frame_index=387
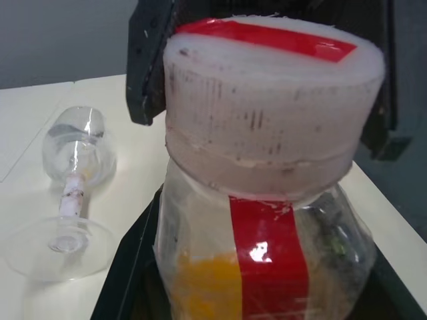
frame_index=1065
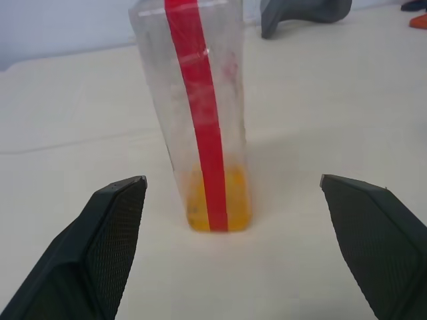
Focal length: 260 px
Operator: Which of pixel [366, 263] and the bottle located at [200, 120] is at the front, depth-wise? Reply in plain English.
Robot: Pixel [366, 263] is in front.
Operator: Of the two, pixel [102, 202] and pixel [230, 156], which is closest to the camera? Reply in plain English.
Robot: Pixel [102, 202] is closer.
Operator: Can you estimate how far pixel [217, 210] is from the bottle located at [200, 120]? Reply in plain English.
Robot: 6.3 centimeters
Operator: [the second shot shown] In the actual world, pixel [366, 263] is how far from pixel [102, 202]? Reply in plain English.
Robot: Just about 7.7 centimeters.
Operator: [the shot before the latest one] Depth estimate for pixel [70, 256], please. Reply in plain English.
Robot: Estimated at 21.7 centimeters.
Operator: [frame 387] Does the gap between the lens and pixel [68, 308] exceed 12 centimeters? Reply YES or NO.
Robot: YES.
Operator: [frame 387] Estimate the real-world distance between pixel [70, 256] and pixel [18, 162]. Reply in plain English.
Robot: Around 19.8 centimeters, point to point.
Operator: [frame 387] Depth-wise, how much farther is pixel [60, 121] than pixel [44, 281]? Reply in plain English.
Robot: Around 5.9 centimeters, I think.
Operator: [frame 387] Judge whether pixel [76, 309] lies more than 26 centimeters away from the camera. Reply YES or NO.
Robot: NO.
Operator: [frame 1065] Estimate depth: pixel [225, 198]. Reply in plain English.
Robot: I'd say 16.4 centimeters.
